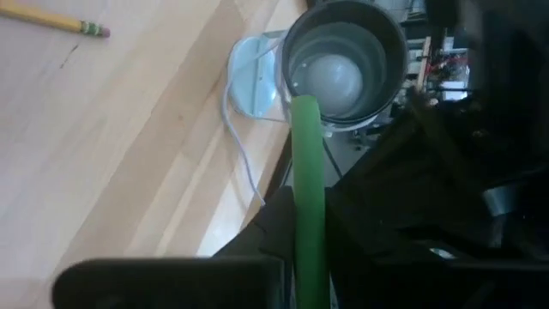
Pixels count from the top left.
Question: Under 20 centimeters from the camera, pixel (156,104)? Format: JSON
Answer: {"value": false}

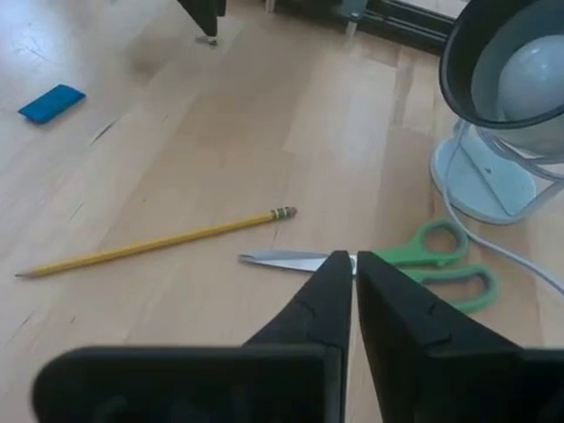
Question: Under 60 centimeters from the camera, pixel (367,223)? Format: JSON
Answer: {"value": true}

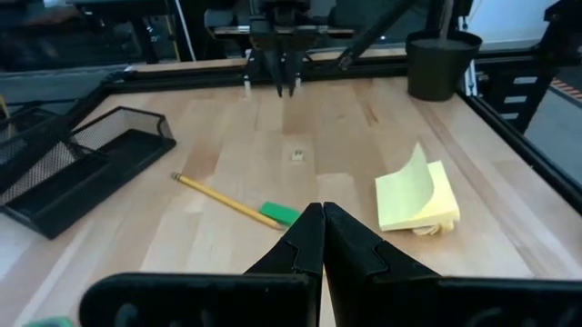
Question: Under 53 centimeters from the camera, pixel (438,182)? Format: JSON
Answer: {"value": true}

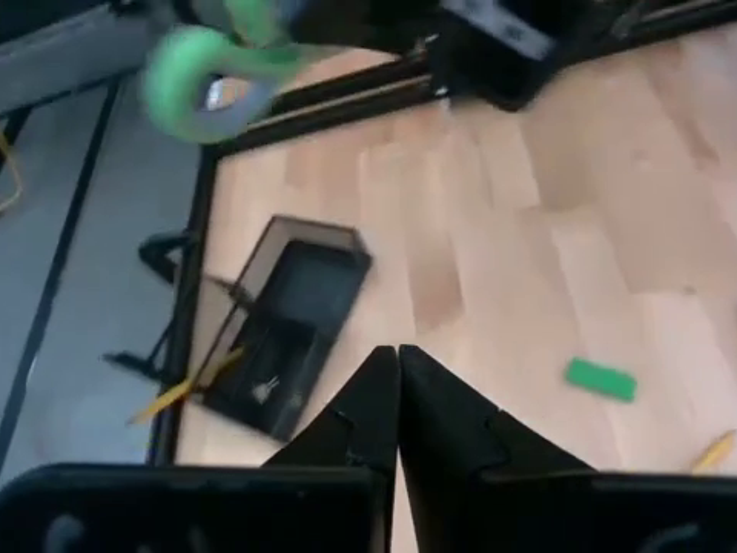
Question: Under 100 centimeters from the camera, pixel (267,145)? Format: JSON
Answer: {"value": true}

